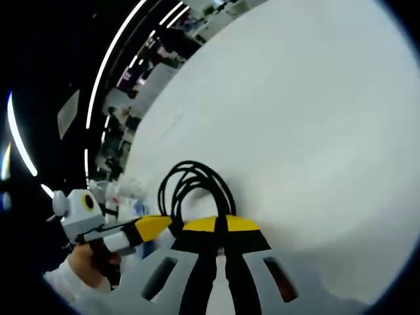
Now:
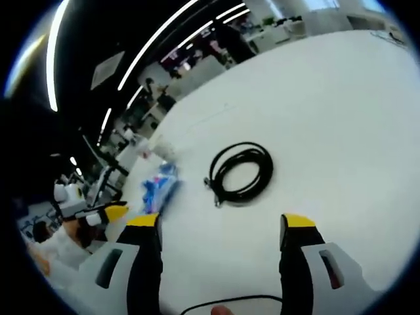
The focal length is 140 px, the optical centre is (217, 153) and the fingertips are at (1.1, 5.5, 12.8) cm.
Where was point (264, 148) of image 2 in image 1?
[207, 166]
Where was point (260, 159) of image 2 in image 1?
[207, 183]
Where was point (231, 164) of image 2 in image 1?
[182, 196]
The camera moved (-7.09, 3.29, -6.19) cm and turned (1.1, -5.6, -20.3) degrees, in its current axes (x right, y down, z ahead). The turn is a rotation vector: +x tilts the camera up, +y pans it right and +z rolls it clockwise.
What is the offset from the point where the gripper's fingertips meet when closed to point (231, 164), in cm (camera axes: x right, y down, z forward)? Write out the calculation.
Match in image 1: (182, 196)
Lens distortion: small
Without the rotation = (182, 196) rotated by (-1.1, 5.6, 20.3) degrees = (183, 186)
Parallax in x = 183 - 231 = -48 px
Pixels from centre = 183 - 217 = -34 px
Depth = (focal length * move right - pixels from centre * move ahead) / parallax = (140 * (-7.09) - (-34) * (-6.19)) / (-48) = (-992.6 - 210.46) / (-48) = -1203.06 / (-48) = 25.1 cm
Right of the camera: about 2.7 cm
Down from the camera: about 1.9 cm
From the fingertips = (right, down, depth) - fingertips = (2.7, 1.9, 25.1) - (1.1, 5.5, 12.8) = (1.6, -3.6, 12.3) cm
Would the fingertips close on that exact spot? no
